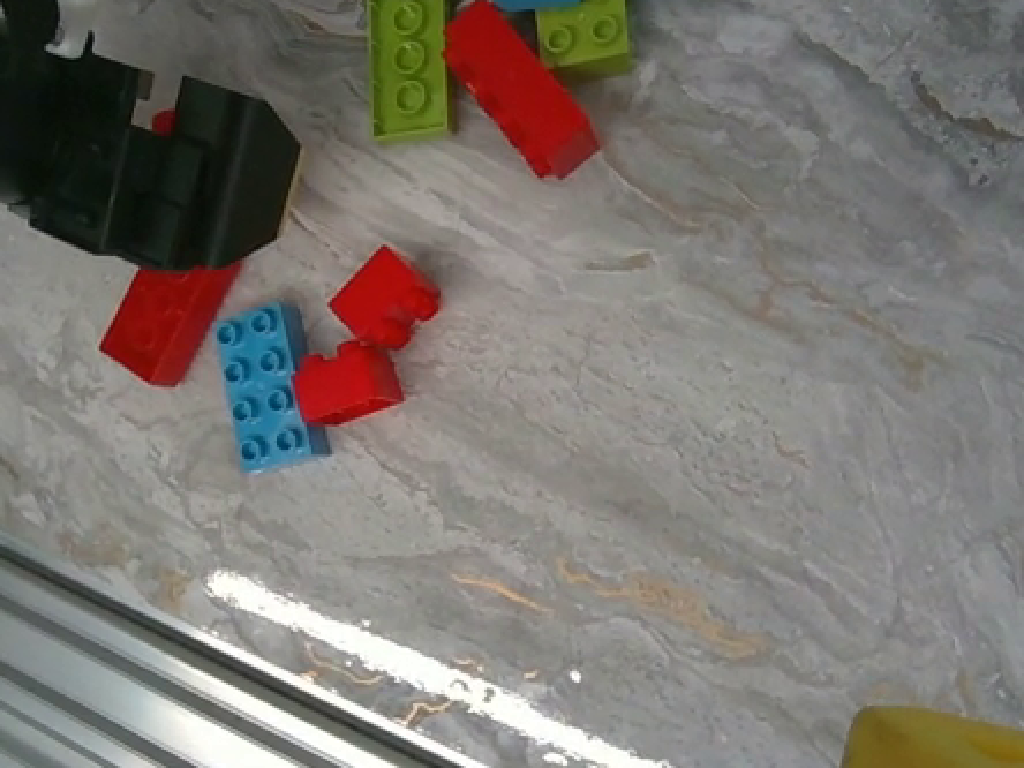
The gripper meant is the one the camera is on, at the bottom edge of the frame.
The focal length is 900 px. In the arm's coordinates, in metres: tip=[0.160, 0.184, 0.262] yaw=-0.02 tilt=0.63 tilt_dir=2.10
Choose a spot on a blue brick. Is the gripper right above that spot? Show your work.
Blue brick: at (261, 384)
Where the gripper would land: (642, 570)
Gap right in the picture ≈ -0.141 m
Gap up in the picture ≈ 0.073 m
Picture right, in the arm's axes = (cos(yaw), sin(yaw)) = (cos(-0.02), sin(-0.02)) = (1.000, -0.020)
Picture up, in the arm's axes = (-sin(yaw), cos(yaw)) = (0.020, 1.000)
Move = gap right × picture right + gap up × picture up = -0.141 × (1.000, -0.020) + 0.073 × (0.020, 1.000) = (-0.140, 0.076) m
Target = tip + move = (0.160, 0.184) + (-0.140, 0.076) = (0.020, 0.260) m
Length of the move = √((-0.140)² + 0.076²) = 0.159 m
Lined up (within 0.02 m)? 0.159 ≥ 0.02, so no
